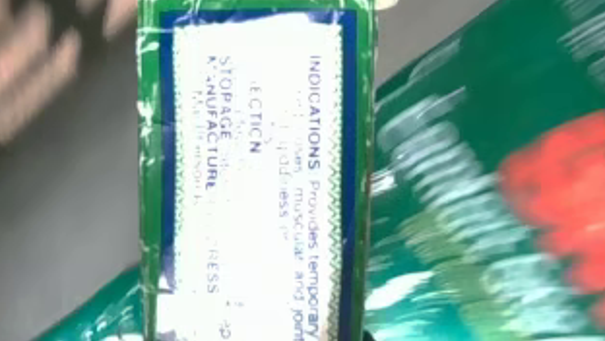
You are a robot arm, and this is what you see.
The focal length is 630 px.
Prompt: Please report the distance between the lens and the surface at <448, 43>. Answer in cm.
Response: 16.0 centimetres

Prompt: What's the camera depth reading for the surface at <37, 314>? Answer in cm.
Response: 15.2 centimetres

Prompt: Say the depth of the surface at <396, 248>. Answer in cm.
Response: 16.0 centimetres

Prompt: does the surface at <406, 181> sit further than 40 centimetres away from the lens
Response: no

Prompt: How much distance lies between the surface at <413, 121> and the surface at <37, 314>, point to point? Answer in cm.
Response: 10.5 centimetres

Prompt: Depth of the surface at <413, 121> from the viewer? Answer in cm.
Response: 15.9 centimetres

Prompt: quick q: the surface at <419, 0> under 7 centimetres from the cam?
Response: no

